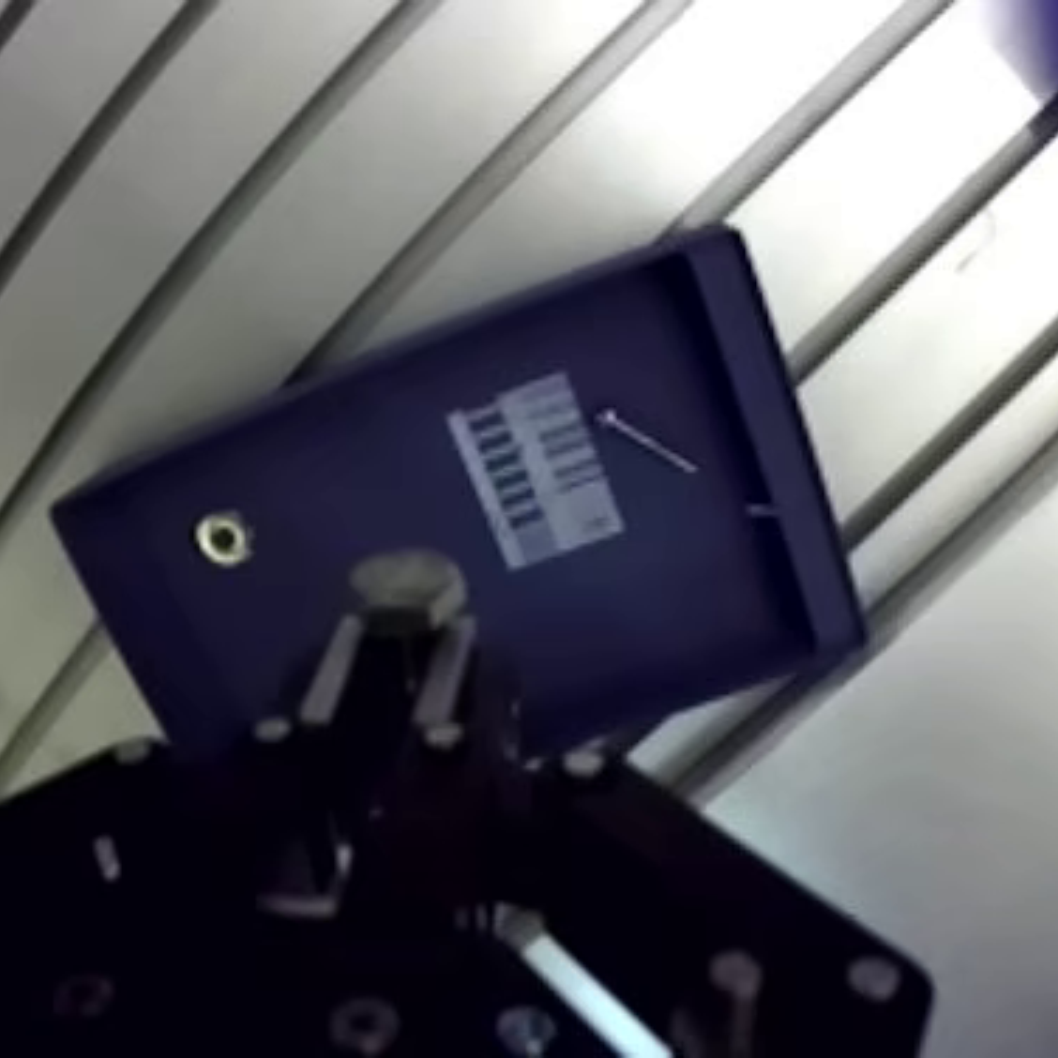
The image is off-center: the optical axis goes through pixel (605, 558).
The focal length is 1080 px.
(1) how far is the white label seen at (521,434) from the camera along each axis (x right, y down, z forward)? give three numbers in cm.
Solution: (-2.4, -3.5, 30.5)
